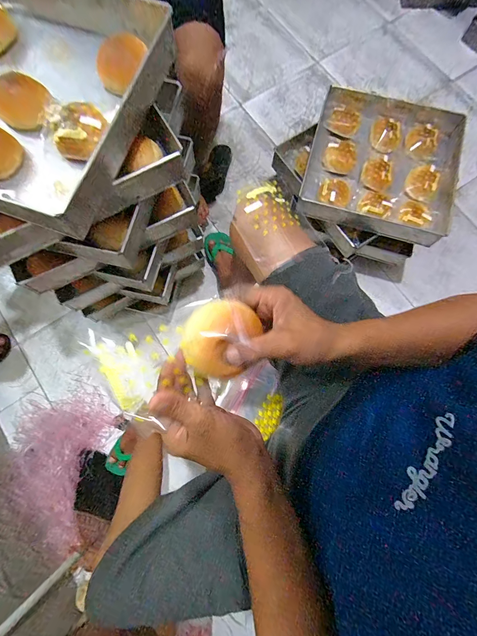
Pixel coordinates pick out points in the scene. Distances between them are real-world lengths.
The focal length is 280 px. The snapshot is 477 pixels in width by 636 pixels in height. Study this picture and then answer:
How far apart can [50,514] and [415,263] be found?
1.418m

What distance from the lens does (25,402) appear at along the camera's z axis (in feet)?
2.902

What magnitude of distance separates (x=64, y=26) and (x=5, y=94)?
220 mm

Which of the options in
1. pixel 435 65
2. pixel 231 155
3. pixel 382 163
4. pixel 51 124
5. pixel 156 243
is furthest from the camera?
pixel 435 65

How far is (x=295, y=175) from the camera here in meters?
0.989

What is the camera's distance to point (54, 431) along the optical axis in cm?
80.4

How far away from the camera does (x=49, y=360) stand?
3.086ft

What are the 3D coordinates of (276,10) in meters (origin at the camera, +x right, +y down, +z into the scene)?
(0.190, -1.580, 1.657)

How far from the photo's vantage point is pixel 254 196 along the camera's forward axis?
1.630ft

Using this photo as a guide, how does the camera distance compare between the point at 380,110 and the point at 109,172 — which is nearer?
the point at 109,172

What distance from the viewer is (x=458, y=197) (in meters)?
1.179

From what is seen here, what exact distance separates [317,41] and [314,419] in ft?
5.845

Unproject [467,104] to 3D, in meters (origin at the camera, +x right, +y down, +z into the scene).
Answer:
(0.967, -0.883, 1.325)

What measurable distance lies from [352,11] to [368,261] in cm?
135.9

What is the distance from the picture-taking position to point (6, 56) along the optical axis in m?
0.612

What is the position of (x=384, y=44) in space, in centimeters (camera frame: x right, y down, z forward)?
(65.5, -121.0, 142.8)

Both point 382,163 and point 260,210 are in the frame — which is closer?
point 260,210

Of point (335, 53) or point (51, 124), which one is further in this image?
point (335, 53)

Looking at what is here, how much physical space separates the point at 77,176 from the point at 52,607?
1013mm

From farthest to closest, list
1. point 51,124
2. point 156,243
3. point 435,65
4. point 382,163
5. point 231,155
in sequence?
point 435,65 > point 231,155 > point 382,163 > point 156,243 > point 51,124

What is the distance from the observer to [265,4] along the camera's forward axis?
5.518 ft

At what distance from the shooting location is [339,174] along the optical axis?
90.7 cm

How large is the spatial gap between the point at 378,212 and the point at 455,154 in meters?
0.360
